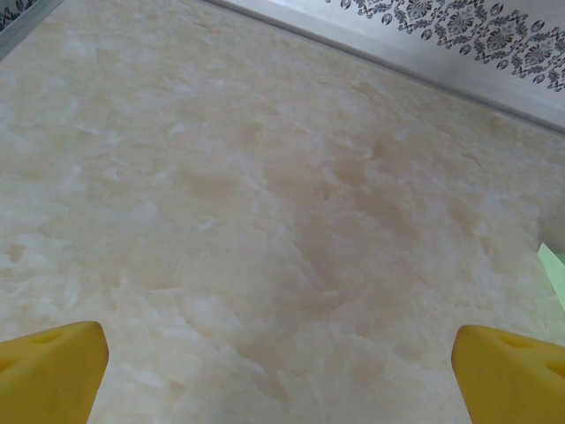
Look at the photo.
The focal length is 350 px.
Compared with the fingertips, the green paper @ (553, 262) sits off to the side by 28 centimetres to the right.
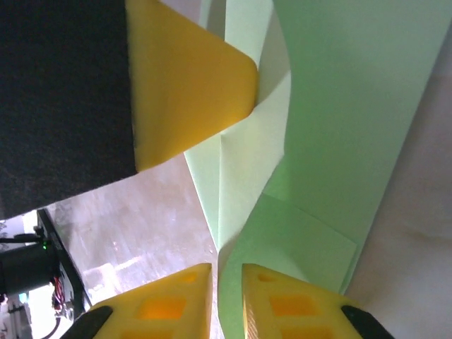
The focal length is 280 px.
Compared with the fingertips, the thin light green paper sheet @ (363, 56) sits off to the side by 4 centimetres to the right.
